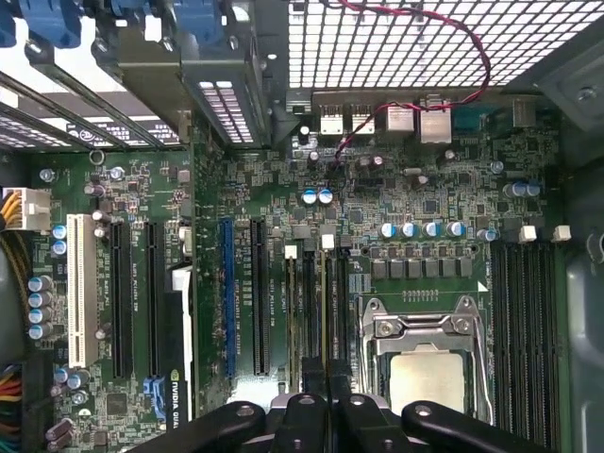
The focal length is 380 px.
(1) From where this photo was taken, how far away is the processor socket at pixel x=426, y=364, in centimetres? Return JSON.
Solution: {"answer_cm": 21.6}
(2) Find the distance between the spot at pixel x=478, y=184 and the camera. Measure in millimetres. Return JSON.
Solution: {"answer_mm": 227}
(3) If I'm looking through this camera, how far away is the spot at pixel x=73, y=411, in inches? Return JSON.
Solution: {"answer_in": 8.6}
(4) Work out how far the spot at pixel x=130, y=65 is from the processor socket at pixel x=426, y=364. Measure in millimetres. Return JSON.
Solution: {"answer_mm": 207}
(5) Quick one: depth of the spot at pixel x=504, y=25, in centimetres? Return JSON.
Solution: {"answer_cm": 13.4}
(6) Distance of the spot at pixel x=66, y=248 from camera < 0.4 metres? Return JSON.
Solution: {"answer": true}
